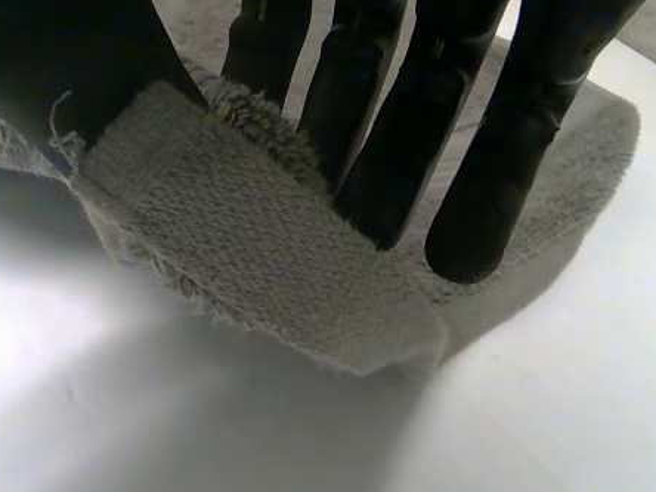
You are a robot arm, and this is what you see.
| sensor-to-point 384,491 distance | 17.3 centimetres |
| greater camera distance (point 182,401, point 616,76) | point 616,76 |
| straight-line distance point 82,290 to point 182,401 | 4.8 centimetres |
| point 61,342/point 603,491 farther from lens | point 603,491 |
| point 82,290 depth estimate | 17.8 centimetres |
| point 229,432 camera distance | 16.7 centimetres |
